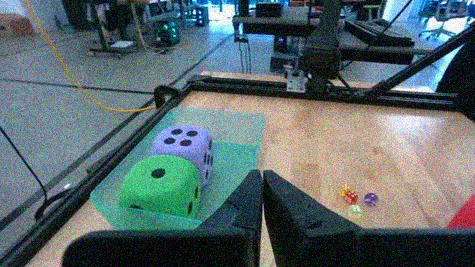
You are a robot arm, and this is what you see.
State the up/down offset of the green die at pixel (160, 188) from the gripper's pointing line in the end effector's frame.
9.2 centimetres down
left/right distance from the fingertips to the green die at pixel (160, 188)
9.9 centimetres left
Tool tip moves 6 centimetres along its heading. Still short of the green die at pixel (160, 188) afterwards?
yes
